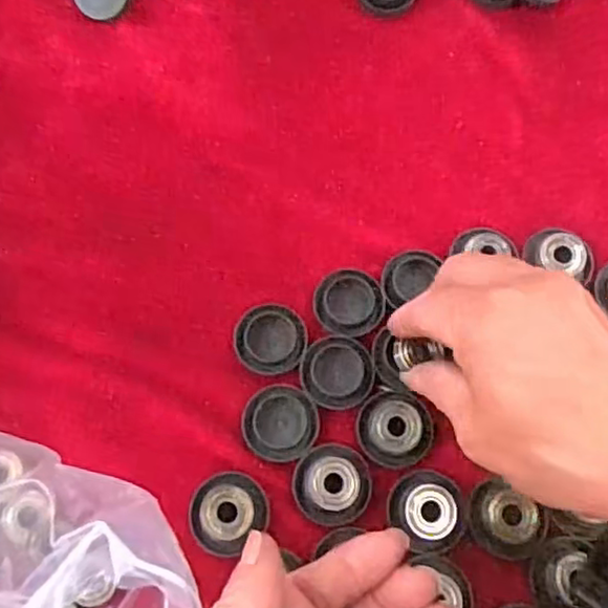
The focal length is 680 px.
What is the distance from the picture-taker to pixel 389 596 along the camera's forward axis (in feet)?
0.749

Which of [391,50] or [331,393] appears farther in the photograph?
[391,50]

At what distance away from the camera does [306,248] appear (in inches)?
13.28

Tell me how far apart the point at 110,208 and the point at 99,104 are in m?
0.059

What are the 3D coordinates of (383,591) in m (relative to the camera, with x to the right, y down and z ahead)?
(0.026, 0.096, 0.229)

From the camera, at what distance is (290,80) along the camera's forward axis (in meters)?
0.370

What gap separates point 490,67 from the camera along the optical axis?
36.9 centimetres

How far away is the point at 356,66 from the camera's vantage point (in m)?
0.371

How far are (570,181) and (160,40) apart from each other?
23.2 cm

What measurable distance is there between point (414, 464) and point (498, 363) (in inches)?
3.50

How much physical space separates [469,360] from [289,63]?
8.55 inches

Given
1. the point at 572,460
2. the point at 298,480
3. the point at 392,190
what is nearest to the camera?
the point at 572,460

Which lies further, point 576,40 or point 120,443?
point 576,40

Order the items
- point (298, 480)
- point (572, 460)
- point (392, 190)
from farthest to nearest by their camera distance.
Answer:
point (392, 190)
point (298, 480)
point (572, 460)

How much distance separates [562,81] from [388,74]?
0.094 m

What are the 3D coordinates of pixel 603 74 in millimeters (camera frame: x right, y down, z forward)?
(164, -125, 371)

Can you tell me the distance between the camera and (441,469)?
0.959ft

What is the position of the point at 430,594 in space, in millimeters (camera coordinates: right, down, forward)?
(41, 95, 225)

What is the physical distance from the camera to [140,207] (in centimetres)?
34.9

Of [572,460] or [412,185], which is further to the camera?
[412,185]

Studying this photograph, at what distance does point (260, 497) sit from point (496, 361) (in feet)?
0.414

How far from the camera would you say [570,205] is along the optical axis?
34.4 centimetres

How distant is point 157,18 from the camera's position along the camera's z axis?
0.374 metres
